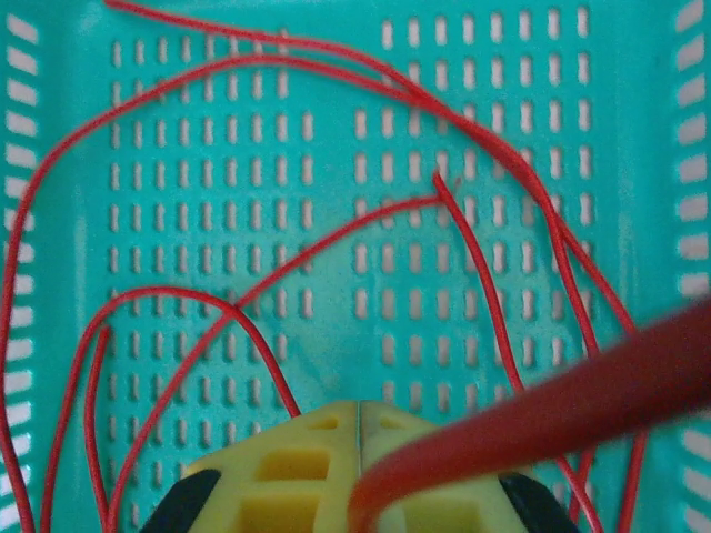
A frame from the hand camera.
Q: Compute the depth of the surface at (312, 486) in camera coordinates. Use inches. Leave out the unit.
A: 2.4
Q: What's the depth of the surface at (143, 71) in this frame? Use inches. Leave out the unit.
A: 6.2
Q: Let me check the distance from the surface at (312, 486) to the surface at (346, 59). Use inches. Leave out the unit.
A: 5.3
Q: Determine whether the surface at (601, 242) is positioned farther from the camera than the surface at (97, 190). Yes or no?
A: no
Q: Where along the depth axis is the surface at (331, 170), counting from the camera? Use inches. Leave out the unit.
A: 5.8
Q: The surface at (601, 242) from the surface at (97, 190), distance? Use inches. Leave out the unit.
A: 6.8
Q: What's the range from the camera to the surface at (47, 205)? Use inches. Leave out the unit.
A: 5.9
